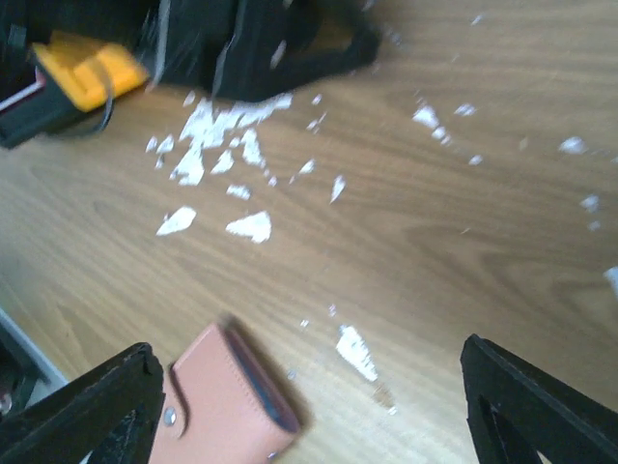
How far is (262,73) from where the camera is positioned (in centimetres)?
13.9

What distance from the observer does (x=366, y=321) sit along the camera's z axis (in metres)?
0.191

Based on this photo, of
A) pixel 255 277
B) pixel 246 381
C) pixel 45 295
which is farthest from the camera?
pixel 45 295

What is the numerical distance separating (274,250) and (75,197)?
21.9 cm

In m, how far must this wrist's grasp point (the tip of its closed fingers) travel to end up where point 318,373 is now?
0.111

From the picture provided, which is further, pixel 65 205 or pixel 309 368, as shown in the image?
pixel 65 205

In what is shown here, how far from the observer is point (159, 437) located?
221mm

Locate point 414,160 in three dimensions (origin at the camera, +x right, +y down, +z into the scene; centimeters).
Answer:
(5.3, -3.7, 19.3)

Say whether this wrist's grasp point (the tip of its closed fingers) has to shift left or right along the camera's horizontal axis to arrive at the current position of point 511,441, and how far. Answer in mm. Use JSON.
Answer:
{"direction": "right", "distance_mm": 43}

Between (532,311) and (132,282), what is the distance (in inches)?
10.02

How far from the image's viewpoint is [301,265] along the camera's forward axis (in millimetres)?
214

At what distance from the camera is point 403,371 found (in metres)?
0.179

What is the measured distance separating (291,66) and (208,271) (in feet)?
0.473

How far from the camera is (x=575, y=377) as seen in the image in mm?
148

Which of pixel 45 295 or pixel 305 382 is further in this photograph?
pixel 45 295

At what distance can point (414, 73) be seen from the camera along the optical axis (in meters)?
0.201

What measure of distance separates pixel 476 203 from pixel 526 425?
120 mm

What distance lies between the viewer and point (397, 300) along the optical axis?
0.186 m

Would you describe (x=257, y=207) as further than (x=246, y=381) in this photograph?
Yes

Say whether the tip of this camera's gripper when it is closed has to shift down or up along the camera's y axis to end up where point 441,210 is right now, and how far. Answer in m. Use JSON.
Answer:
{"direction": "up", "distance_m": 0.044}

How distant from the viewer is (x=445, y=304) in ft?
0.574

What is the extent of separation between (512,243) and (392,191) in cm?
6.1

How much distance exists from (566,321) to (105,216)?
31.6 cm

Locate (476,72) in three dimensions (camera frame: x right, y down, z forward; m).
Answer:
(0.082, -0.080, 0.186)

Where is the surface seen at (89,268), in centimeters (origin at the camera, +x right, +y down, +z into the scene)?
(-18.0, 2.8, 30.5)

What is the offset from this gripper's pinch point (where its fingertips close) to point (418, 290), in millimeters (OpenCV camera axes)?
(51, -6, 86)

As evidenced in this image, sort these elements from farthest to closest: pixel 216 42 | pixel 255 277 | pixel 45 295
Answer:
pixel 45 295
pixel 255 277
pixel 216 42
